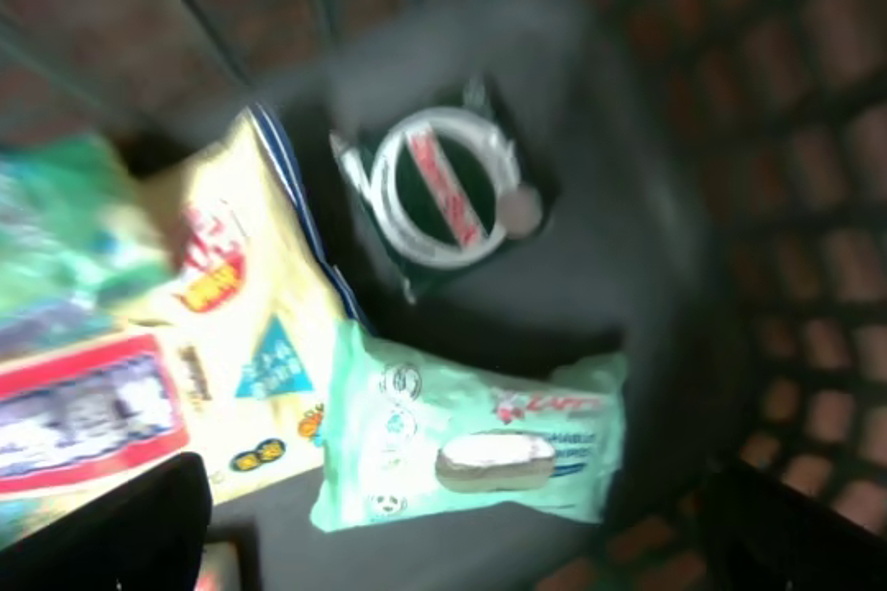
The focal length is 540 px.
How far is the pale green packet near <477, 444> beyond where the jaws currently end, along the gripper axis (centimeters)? about 7.9 cm
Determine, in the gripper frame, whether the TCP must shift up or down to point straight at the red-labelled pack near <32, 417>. down
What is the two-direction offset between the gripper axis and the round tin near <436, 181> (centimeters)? left 0.4 cm, up 2.4 cm
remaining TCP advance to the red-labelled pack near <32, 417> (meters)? about 0.059 m
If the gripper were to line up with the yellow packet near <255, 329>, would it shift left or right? left
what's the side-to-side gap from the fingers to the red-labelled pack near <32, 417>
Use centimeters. left 12.8 cm
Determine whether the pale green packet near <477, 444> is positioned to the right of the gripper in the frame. yes
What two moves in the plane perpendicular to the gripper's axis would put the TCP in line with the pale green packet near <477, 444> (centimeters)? right 1.1 cm, down 6.0 cm
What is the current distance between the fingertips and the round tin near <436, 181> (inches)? about 5.0 in
